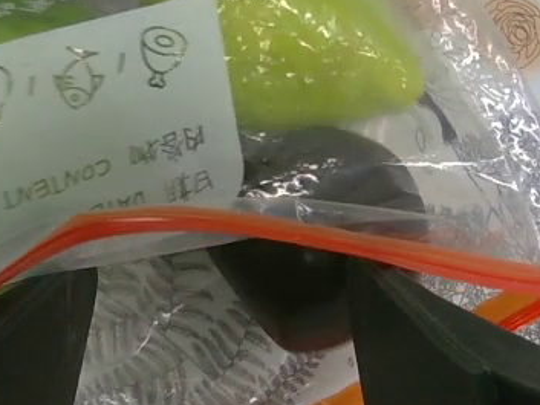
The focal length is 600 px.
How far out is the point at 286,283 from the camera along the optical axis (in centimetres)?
15.2

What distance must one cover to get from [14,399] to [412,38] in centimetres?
17.7

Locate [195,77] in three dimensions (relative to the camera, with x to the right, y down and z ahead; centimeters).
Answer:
(-1.6, -2.6, 12.5)

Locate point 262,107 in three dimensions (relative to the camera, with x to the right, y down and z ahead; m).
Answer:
(-0.002, -0.024, 0.150)

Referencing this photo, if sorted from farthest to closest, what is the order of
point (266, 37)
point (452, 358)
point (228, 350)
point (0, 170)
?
1. point (228, 350)
2. point (266, 37)
3. point (0, 170)
4. point (452, 358)

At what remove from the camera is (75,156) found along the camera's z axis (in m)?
0.12

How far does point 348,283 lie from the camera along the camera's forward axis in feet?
0.49

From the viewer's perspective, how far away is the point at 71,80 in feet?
0.39

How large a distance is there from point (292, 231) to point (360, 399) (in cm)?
11.3

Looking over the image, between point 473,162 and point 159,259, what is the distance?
11.3 cm

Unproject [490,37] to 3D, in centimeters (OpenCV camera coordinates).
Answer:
(7.9, -5.9, 21.9)

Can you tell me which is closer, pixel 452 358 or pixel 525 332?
pixel 452 358

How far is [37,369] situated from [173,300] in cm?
11.0

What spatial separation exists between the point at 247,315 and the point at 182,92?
0.11 m

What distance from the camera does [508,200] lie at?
208mm

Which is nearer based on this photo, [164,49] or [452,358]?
[452,358]

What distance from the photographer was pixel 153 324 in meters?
0.21

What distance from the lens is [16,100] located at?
0.12 metres

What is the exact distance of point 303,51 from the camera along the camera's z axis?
6.14 inches

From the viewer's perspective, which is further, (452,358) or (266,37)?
(266,37)

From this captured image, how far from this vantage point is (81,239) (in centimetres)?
11.2

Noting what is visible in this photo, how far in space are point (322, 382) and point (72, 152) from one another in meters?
0.14

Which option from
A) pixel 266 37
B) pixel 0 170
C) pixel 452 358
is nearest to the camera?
pixel 452 358
